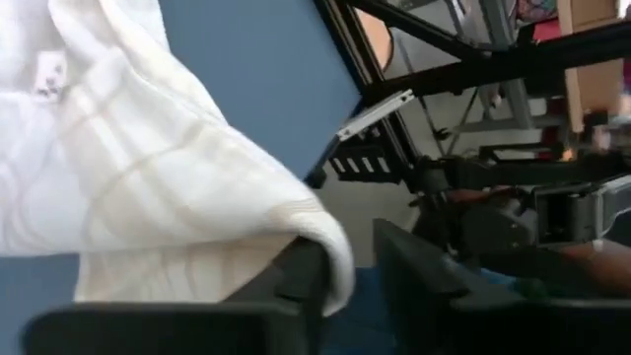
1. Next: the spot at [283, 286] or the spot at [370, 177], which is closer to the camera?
The spot at [283, 286].
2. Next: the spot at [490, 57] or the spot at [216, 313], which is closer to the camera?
The spot at [216, 313].
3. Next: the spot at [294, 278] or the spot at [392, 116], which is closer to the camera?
The spot at [294, 278].
